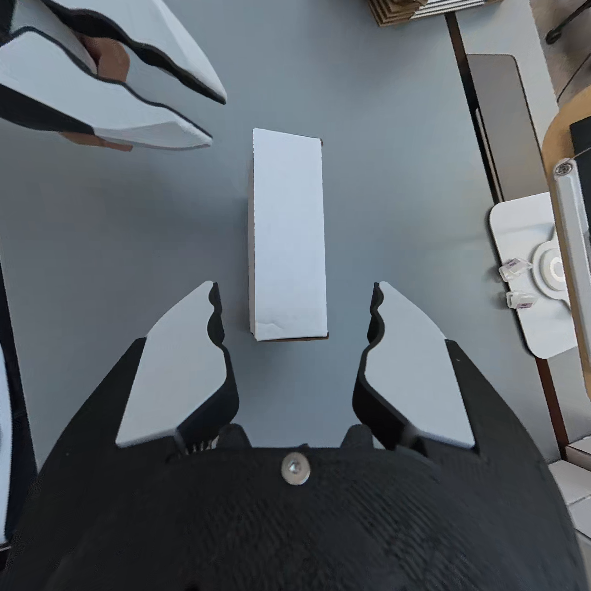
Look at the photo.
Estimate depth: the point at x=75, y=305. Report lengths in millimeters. 238 mm, roughly.
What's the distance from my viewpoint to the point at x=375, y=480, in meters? 0.048 m, roughly.
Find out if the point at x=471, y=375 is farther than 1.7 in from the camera Yes.
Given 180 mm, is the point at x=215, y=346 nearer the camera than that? Yes.
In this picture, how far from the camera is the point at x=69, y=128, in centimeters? The camera is 12.0 cm from the point at x=69, y=128.
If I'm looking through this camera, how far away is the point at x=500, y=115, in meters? Somewhere near 0.373 m.
